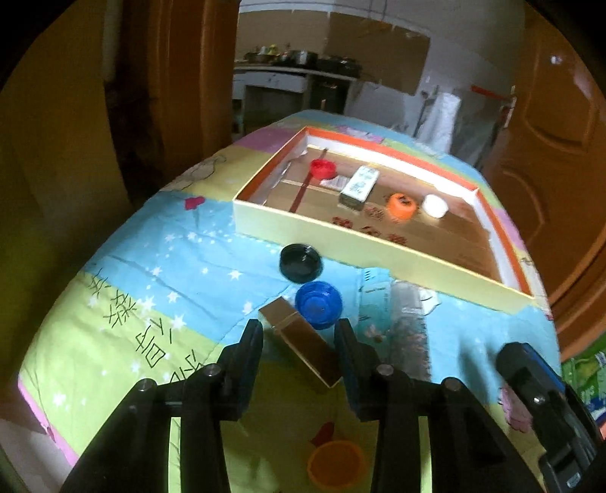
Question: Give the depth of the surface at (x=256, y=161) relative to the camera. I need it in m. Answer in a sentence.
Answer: Relative to the camera, the surface at (x=256, y=161) sits at a depth of 0.275m.

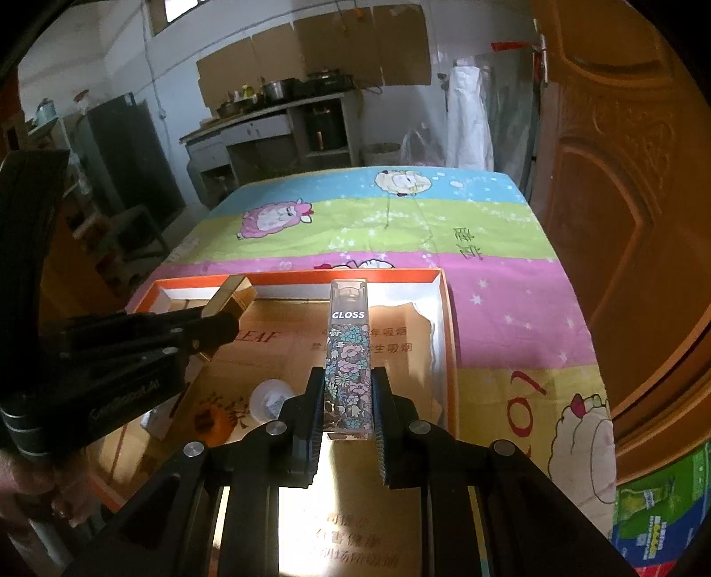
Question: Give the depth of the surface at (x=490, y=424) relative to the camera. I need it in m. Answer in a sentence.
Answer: Relative to the camera, the surface at (x=490, y=424) sits at a depth of 0.144m.

